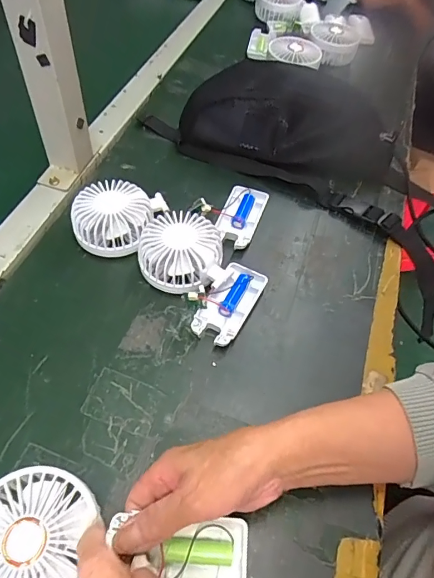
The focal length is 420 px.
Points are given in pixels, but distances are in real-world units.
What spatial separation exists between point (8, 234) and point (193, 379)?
256 millimetres

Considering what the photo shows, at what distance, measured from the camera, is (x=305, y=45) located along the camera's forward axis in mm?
682

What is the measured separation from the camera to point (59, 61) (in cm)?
41.9

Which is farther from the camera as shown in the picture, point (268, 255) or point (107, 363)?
point (268, 255)

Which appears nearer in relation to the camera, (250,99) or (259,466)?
(259,466)

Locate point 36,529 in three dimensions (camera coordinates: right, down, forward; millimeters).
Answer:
(-116, 154, 270)

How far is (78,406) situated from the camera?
36.5 centimetres

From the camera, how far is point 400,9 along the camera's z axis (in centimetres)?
77.3

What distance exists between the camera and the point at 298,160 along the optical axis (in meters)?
0.547

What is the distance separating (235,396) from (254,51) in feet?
1.993

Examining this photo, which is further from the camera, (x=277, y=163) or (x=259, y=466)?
(x=277, y=163)

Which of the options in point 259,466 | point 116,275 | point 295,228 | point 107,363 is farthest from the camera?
point 295,228

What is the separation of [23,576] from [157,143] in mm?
494

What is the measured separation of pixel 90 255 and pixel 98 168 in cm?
15.3

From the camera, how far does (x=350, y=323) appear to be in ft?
1.402

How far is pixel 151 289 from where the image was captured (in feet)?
1.439

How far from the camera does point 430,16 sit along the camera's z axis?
0.767m

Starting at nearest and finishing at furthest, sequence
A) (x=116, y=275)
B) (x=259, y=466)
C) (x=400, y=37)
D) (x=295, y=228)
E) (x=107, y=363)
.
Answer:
(x=259, y=466) < (x=107, y=363) < (x=116, y=275) < (x=295, y=228) < (x=400, y=37)

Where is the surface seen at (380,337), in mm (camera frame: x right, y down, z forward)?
(163, 48, 419)

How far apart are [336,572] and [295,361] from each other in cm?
16.7

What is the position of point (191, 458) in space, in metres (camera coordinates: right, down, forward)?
(-0.017, 0.114, 0.282)

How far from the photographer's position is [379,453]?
0.984ft

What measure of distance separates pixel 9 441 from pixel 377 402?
29.4 centimetres
